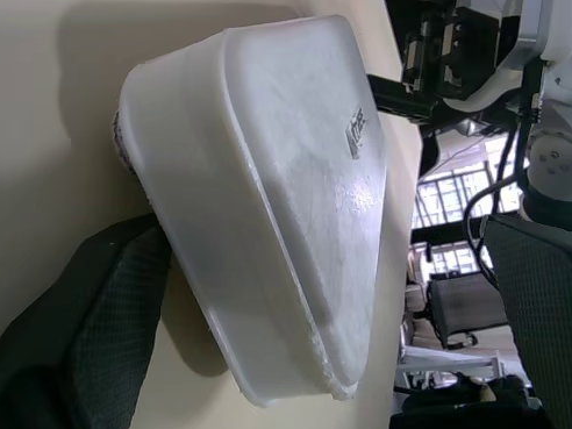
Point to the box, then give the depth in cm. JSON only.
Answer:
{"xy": [272, 195], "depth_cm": 8.0}

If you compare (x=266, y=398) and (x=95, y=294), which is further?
(x=266, y=398)

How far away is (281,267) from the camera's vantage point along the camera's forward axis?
3.26 inches

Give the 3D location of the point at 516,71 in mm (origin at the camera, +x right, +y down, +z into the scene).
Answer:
(119, -74, 230)

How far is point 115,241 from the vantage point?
73 millimetres

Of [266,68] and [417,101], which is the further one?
[417,101]

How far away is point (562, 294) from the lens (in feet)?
0.23

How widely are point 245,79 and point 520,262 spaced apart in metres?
0.06

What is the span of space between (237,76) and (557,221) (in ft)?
1.23

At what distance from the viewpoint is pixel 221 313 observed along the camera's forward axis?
0.09 metres

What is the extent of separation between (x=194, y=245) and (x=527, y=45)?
0.676 feet

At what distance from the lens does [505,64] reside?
0.751ft

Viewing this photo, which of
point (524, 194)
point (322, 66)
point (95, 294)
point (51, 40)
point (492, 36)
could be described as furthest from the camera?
point (524, 194)

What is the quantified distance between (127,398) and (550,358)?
6.9 centimetres

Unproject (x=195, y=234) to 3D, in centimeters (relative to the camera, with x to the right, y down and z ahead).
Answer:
(-1.6, 0.3, 8.3)

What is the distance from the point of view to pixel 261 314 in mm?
89

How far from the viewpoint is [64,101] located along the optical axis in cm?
9.0

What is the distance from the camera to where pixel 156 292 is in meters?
0.08
